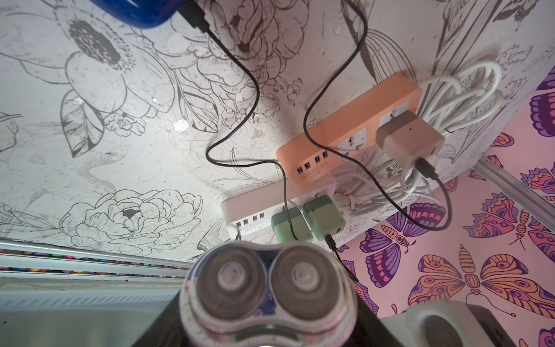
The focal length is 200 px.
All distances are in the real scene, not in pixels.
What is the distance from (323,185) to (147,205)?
211mm

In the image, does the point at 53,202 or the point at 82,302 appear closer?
the point at 53,202

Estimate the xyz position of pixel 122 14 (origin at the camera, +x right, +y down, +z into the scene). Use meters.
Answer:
(-0.069, -0.066, 0.084)

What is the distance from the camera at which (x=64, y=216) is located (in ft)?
0.569

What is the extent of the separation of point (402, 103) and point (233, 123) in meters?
0.173

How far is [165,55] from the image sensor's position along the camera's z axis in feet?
0.402

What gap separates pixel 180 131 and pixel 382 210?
620 millimetres

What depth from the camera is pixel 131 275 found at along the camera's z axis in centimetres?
29.3

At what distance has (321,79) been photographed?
0.607 ft

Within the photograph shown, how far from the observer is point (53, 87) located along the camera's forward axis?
0.359 feet

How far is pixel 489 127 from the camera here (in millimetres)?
474

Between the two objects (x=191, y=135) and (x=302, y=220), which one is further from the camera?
(x=302, y=220)

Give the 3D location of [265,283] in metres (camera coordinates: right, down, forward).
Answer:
(-0.004, 0.033, 0.065)

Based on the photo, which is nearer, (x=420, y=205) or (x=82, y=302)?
(x=82, y=302)

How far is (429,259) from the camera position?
657mm

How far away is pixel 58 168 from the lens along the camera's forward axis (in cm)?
14.2

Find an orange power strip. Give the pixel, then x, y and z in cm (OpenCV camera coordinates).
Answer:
(347,134), at (7.2, -3.8, 21.0)

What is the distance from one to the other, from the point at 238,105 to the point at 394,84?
0.166m
